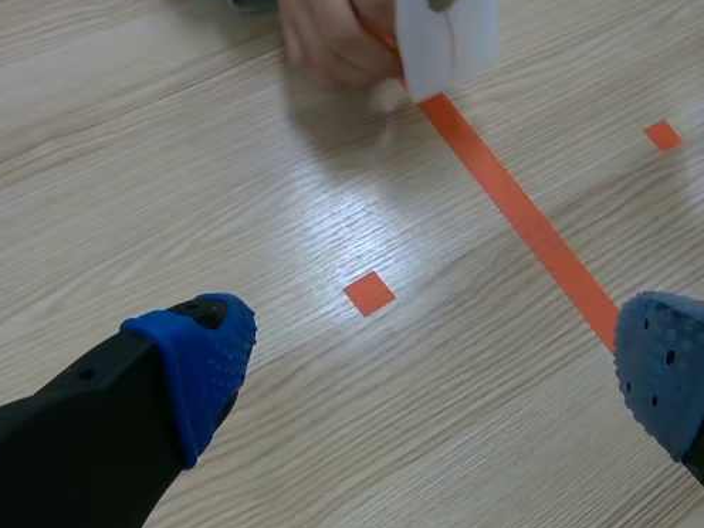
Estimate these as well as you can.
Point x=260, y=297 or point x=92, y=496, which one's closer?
point x=92, y=496

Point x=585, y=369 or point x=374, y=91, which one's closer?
point x=585, y=369

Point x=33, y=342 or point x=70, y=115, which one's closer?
point x=33, y=342

